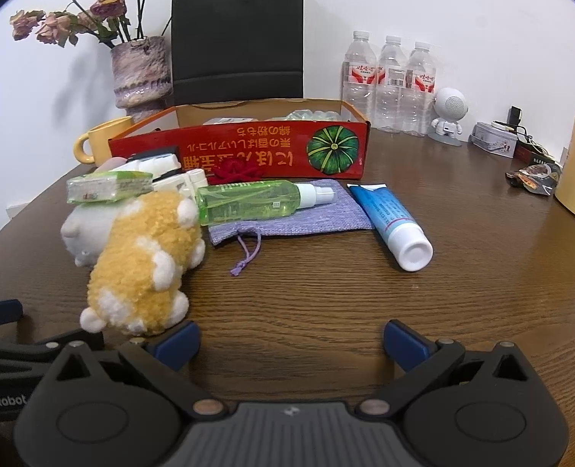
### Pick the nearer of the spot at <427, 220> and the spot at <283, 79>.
The spot at <427, 220>, I think.

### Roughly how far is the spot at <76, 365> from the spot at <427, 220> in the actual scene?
They're about 0.284 m apart.

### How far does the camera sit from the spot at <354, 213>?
The depth is 0.248 m.

